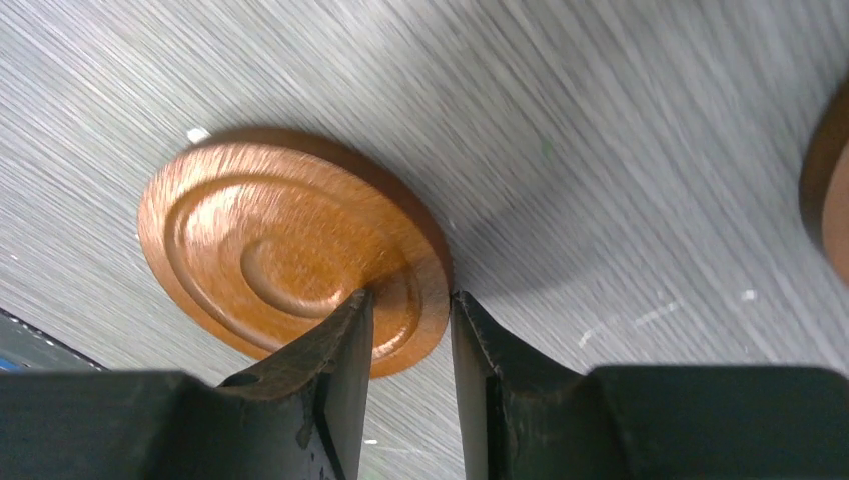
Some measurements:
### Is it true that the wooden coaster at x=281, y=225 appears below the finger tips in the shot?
no

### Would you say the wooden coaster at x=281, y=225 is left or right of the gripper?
left

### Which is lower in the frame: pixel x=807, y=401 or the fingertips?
pixel x=807, y=401

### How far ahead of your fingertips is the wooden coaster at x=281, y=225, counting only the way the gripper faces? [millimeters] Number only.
9

